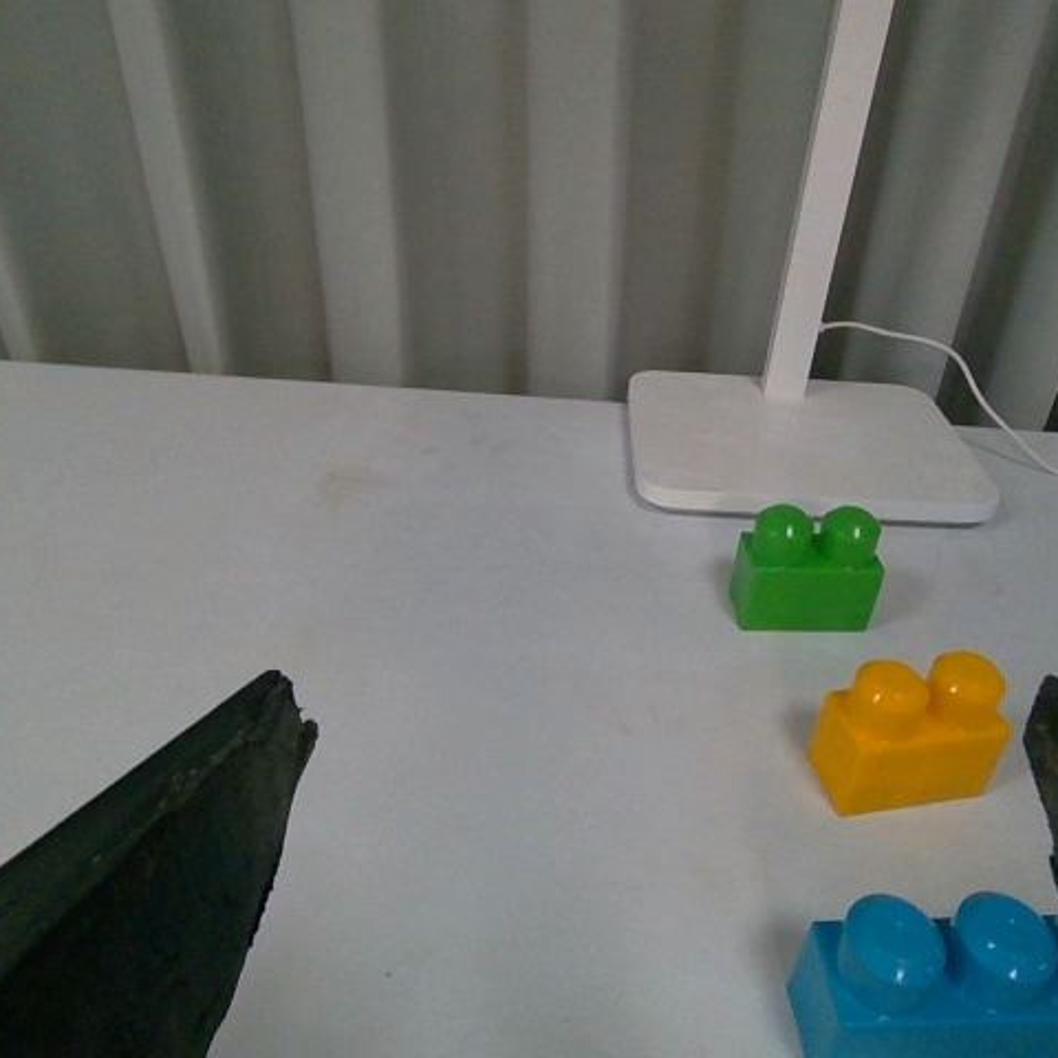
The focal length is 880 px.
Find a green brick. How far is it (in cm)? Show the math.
Position in the image: (810, 571)
Endpoints: (732, 568), (884, 568)
Span in pixels = 884 - 732 = 152 px
Actual span ~ 7.0 cm
Distance from the camera = focal length * actual span / span in pixels = 880 * 7.0 / 152 = 40.5 cm
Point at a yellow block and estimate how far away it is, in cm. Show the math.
Position in the image: (909, 735)
Endpoints: (812, 743), (1007, 722)
Span in pixels = sqrt((1007 - 812)**2 + (743 - 722)**2) = 196 px
Actual span ~ 7.2 cm
Distance from the camera = focal length * actual span / span in pixels = 880 * 7.2 / 196 = 32.3 cm
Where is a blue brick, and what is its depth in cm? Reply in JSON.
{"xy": [959, 984], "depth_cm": 23.3}
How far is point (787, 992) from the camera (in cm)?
27.4
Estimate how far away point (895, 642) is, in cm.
42.5
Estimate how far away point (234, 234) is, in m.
0.632
